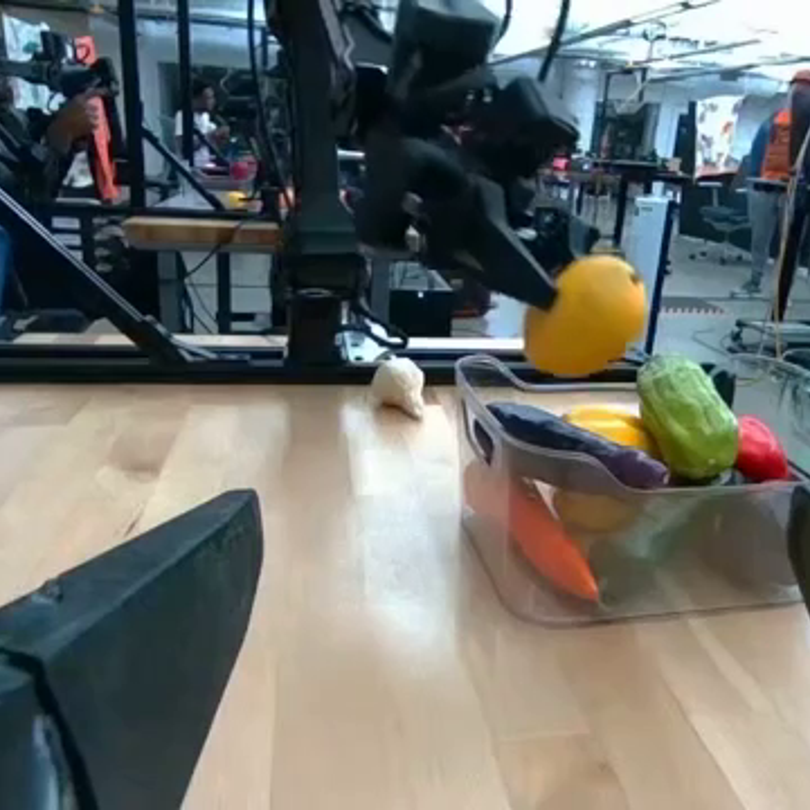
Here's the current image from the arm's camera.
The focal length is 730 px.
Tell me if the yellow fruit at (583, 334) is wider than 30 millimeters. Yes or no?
yes
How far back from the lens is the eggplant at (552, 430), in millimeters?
432 millimeters
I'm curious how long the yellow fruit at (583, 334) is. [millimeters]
71 millimeters
